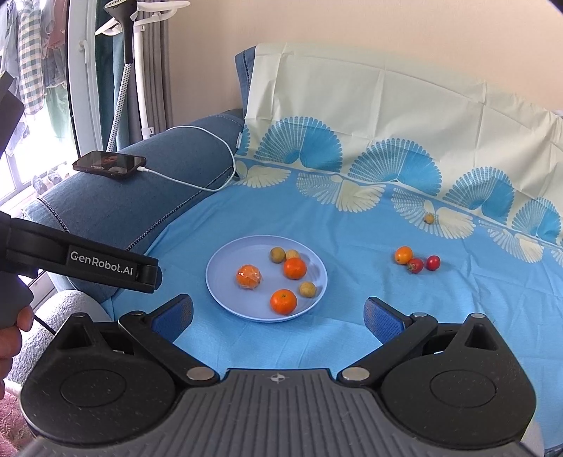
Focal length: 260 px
Operator: I need to know which is nearer the camera, the spot at (254, 304) or the spot at (242, 32). Answer in a sentence.
Robot: That's the spot at (254, 304).
Operator: Which is closer: the spot at (134, 150), the spot at (109, 163)? Answer in a sentence.
Robot: The spot at (109, 163) is nearer.
Operator: Which is the more faraway one, the spot at (371, 320) or the spot at (379, 40)? Answer in a sentence.
Robot: The spot at (379, 40) lies farther out.
